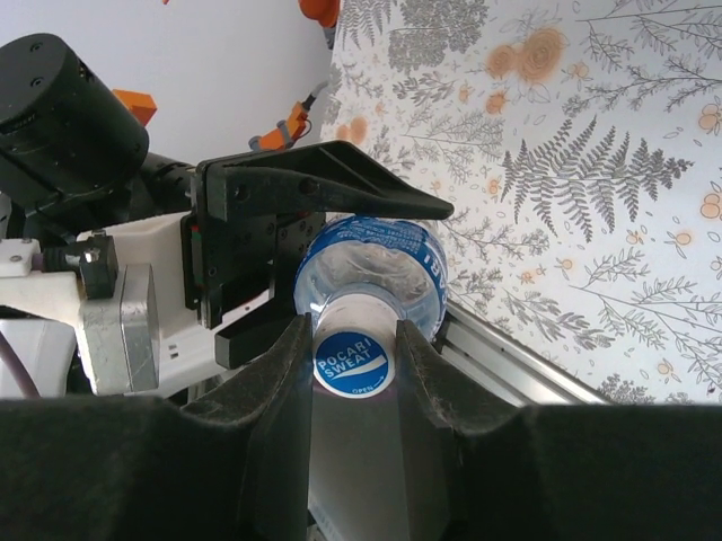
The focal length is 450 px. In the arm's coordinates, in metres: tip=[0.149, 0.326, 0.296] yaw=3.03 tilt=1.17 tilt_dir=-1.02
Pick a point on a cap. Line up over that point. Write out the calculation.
Cap: pixel (352, 363)
Spot straight below the gripper: (693, 283)
Gap right in the picture ≈ 0.003 m
Gap up in the picture ≈ -0.012 m
Picture right, in the arm's axes = (cos(yaw), sin(yaw)) = (cos(3.03), sin(3.03)) = (-0.994, 0.111)
Picture up, in the arm's axes = (-sin(yaw), cos(yaw)) = (-0.111, -0.994)
Move = gap right * picture right + gap up * picture up = 0.003 * (-0.994, 0.111) + (-0.012) * (-0.111, -0.994) = (-0.002, 0.012) m
Goal = tip + move = (0.149, 0.326) + (-0.002, 0.012) = (0.147, 0.338) m
Distance to move = sqrt((-0.002)^2 + 0.012^2) = 0.012 m
Lined up already (within 0.02 m)? 0.012 < 0.02, so yes
